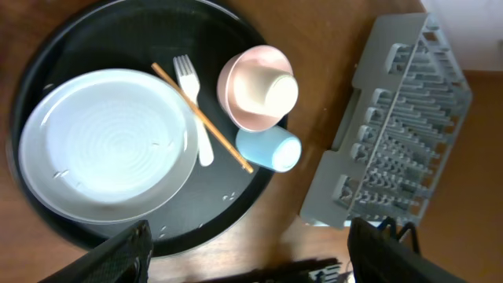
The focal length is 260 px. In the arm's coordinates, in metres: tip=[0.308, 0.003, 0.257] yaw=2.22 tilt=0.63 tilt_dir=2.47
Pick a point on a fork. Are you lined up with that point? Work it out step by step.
Fork: pixel (187, 79)
Going straight down, the gripper lands at: (121, 113)
Error right in the image: about 0.083 m
Error up in the image: about 0.038 m
Image right, in the arm's axes = (cos(yaw), sin(yaw)) = (cos(2.22), sin(2.22)) = (-0.605, 0.797)
Image up, in the arm's axes = (-sin(yaw), cos(yaw)) = (-0.797, -0.605)
Move = error right * image right + error up * image up = 0.083 * (-0.605, 0.797) + 0.038 * (-0.797, -0.605) = (-0.081, 0.043) m
Target = tip + move = (0.308, 0.003) + (-0.081, 0.043) = (0.227, 0.046) m
Length of the move = sqrt((-0.081)^2 + 0.043^2) = 0.092 m
Lined up (within 0.02 m)? 0.092 >= 0.02, so no
